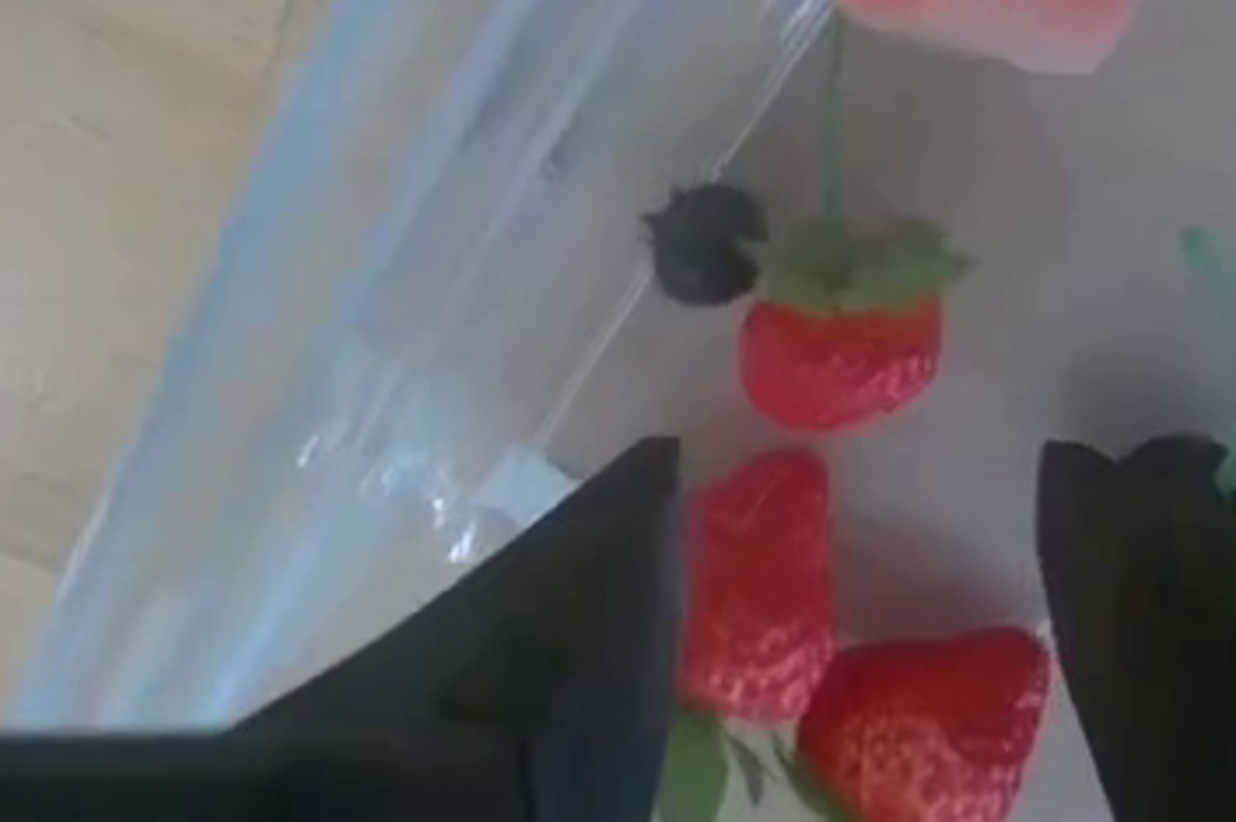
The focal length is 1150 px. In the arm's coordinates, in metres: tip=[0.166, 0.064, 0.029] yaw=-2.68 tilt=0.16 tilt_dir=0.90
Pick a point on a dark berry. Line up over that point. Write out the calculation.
Dark berry: at (705, 222)
Where the gripper would land: (907, 336)
Offset right in the picture ≈ -0.026 m
Offset up in the picture ≈ 0.010 m
Picture right, in the arm's axes = (cos(yaw), sin(yaw)) = (cos(-2.68), sin(-2.68)) = (-0.895, -0.445)
Picture up, in the arm's axes = (-sin(yaw), cos(yaw)) = (0.445, -0.895)
Move = offset right × picture right + offset up × picture up = -0.026 × (-0.895, -0.445) + 0.010 × (0.445, -0.895) = (0.028, 0.003) m
Target = tip + move = (0.166, 0.064) + (0.028, 0.003) = (0.194, 0.067) m
Length of the move = √(0.028² + 0.003²) = 0.028 m
Lined up to begin with (within 0.02 m)? 0.028 ≥ 0.02, so no
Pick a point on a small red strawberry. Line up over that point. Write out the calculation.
Small red strawberry: at (915, 732)
Where the gripper would land: (907, 336)
Offset right in the picture ≈ 0.005 m
Offset up in the picture ≈ -0.051 m
Picture right, in the arm's axes = (cos(yaw), sin(yaw)) = (cos(-2.68), sin(-2.68)) = (-0.895, -0.445)
Picture up, in the arm's axes = (-sin(yaw), cos(yaw)) = (0.445, -0.895)
Move = offset right × picture right + offset up × picture up = 0.005 × (-0.895, -0.445) + (-0.051) × (0.445, -0.895) = (-0.027, 0.043) m
Target = tip + move = (0.166, 0.064) + (-0.027, 0.043) = (0.139, 0.107) m
Length of the move = √((-0.027)² + 0.043²) = 0.051 m
Lined up to begin with (within 0.02 m)? 0.051 ≥ 0.02, so no
